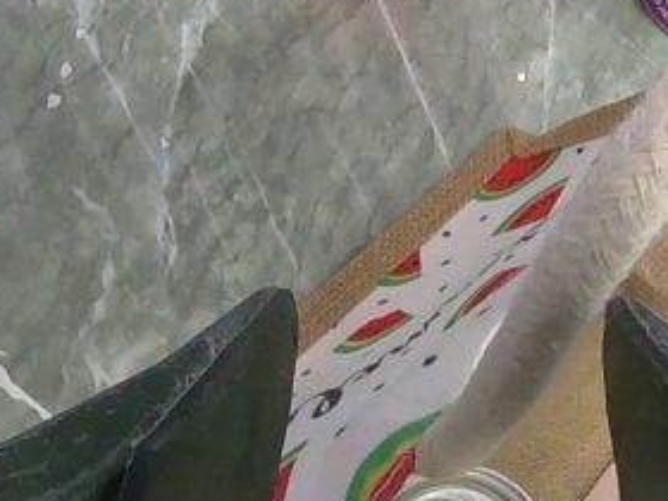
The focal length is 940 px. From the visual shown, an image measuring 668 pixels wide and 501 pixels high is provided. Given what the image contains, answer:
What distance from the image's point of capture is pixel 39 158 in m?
0.293

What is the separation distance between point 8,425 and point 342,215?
124 mm

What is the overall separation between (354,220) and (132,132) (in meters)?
0.081

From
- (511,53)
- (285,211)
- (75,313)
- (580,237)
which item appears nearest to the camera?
(580,237)

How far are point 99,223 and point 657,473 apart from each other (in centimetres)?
22.0

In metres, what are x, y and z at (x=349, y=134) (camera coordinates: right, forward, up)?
(0.006, 0.336, 0.042)

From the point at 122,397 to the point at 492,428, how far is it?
0.161 ft

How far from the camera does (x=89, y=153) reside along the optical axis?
0.981 feet

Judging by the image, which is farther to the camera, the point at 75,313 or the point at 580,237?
the point at 75,313

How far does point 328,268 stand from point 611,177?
236 mm

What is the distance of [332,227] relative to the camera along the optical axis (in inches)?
12.93

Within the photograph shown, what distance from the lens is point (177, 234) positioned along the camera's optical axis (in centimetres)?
30.7

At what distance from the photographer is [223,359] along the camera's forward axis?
0.386ft

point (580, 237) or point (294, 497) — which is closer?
point (580, 237)

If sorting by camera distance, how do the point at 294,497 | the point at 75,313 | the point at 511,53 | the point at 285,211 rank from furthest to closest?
1. the point at 511,53
2. the point at 285,211
3. the point at 75,313
4. the point at 294,497

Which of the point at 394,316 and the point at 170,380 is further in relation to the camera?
the point at 394,316

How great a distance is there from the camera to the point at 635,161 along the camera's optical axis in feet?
0.296

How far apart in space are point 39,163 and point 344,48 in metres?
0.114

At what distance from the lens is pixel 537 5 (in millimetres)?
381

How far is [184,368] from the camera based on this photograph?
0.116 metres

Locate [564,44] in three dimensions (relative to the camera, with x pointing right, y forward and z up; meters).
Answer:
(0.097, 0.384, 0.088)

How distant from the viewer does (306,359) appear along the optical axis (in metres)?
0.306

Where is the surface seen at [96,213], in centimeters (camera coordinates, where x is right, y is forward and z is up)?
(-7.2, 29.8, 1.2)
